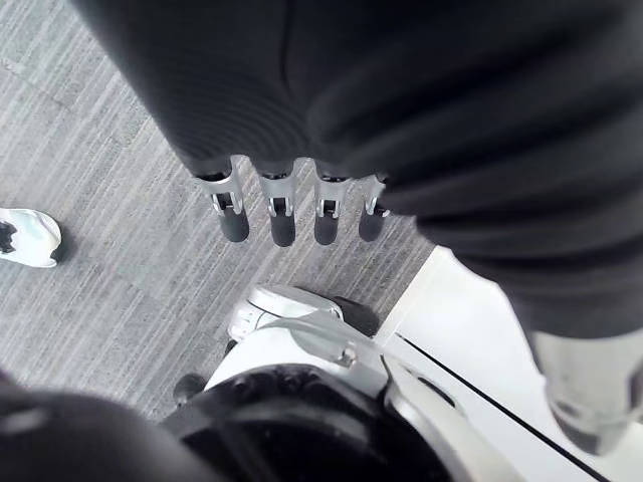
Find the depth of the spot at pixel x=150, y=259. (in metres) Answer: Roughly 0.614 m from the viewpoint.
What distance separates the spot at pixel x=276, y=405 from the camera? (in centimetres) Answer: About 8.4 cm from the camera.
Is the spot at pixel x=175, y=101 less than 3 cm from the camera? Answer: no
